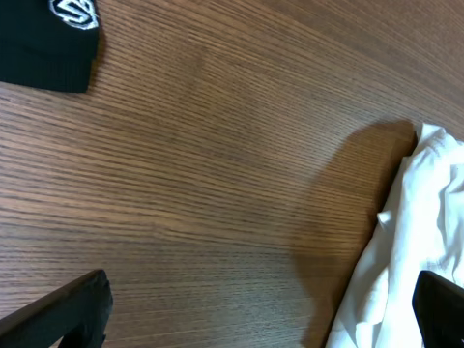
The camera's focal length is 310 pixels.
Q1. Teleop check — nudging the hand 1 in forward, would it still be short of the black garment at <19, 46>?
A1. yes

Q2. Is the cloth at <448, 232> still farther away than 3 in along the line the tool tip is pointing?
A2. yes

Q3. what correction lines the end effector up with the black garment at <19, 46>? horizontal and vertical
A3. left 3.5 in; up 2.5 in

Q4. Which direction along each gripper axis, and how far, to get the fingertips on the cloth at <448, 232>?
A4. right 5.3 in; down 2.6 in; forward 4.6 in

